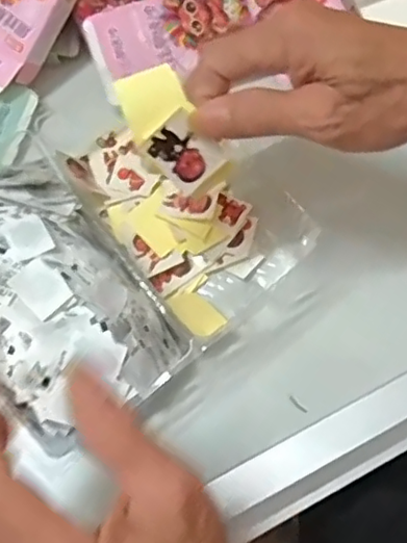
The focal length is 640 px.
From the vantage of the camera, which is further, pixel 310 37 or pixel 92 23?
pixel 92 23

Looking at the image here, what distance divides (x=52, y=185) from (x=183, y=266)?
10.1 centimetres

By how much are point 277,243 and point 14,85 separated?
22.0 centimetres

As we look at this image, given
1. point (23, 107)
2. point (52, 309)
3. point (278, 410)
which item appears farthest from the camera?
point (23, 107)

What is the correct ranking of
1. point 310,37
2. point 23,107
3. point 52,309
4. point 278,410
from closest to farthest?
point 310,37 < point 52,309 < point 278,410 < point 23,107

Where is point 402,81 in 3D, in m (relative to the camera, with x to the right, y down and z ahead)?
(0.089, -0.085, 0.279)

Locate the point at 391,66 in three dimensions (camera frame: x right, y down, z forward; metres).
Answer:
(0.084, -0.092, 0.277)

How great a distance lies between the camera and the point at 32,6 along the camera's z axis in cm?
43.5

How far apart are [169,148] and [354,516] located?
34.5 cm

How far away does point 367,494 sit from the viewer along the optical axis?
0.518 m

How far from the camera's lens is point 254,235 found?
432mm

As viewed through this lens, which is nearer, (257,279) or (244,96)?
(244,96)

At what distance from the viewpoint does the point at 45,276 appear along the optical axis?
371 mm

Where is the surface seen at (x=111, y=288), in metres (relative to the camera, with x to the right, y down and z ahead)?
(-0.055, 0.010, 0.385)

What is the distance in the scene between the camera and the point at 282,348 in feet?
1.365

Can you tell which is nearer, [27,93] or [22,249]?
[22,249]

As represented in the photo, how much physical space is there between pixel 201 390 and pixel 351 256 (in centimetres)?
13.5

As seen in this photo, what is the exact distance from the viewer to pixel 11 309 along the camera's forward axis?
0.365m

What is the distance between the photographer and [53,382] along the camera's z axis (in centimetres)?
36.1

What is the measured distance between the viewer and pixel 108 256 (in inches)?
15.56

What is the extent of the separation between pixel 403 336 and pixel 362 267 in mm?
52

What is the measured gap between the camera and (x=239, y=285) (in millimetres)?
427

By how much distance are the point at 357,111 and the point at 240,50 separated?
0.201 feet
